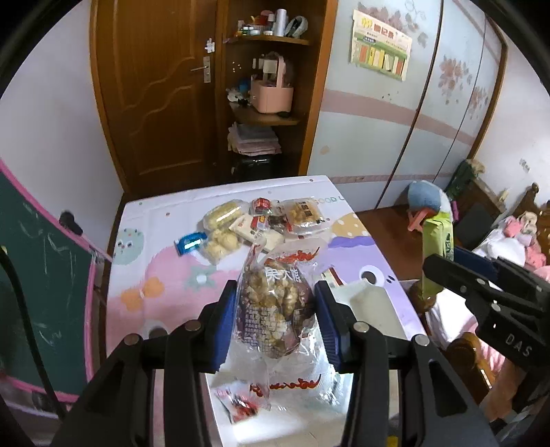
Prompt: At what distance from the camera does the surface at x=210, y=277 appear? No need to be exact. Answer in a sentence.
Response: The distance from the camera to the surface at x=210, y=277 is 411 mm.

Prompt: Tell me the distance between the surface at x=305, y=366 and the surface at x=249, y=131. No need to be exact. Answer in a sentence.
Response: Between the surface at x=305, y=366 and the surface at x=249, y=131, the distance is 1352 mm.

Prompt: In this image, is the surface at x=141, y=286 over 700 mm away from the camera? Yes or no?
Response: No

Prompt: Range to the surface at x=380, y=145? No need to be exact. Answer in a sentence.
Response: The z-distance from the camera to the surface at x=380, y=145 is 1111 mm.

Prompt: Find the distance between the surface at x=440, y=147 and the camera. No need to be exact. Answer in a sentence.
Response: From the lens, the surface at x=440, y=147 is about 1252 mm away.

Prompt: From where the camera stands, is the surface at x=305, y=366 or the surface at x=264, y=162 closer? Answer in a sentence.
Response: Of the surface at x=305, y=366 and the surface at x=264, y=162, the lower depth value goes to the surface at x=305, y=366.

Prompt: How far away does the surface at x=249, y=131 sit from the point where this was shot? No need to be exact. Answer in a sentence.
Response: In camera coordinates, the surface at x=249, y=131 has a depth of 1238 mm.

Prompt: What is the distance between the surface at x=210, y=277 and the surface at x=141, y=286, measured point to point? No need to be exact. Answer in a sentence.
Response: The estimated distance from the surface at x=141, y=286 to the surface at x=210, y=277 is 158 mm.

